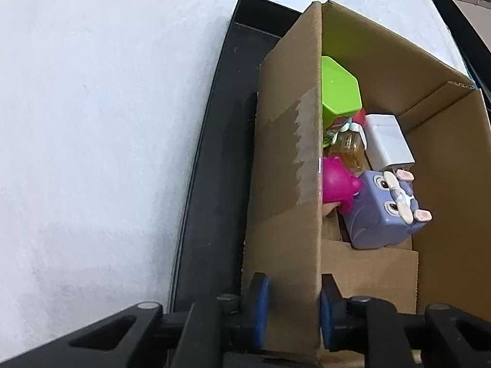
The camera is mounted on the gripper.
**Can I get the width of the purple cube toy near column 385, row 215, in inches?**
around 2.1 in

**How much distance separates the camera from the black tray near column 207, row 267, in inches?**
around 8.8 in

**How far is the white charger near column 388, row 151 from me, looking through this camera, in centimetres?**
around 28.4 cm

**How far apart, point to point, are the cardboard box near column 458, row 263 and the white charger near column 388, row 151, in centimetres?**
around 10.4 cm

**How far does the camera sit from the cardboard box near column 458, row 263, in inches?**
around 9.7 in

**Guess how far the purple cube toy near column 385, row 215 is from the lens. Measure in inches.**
around 9.2 in

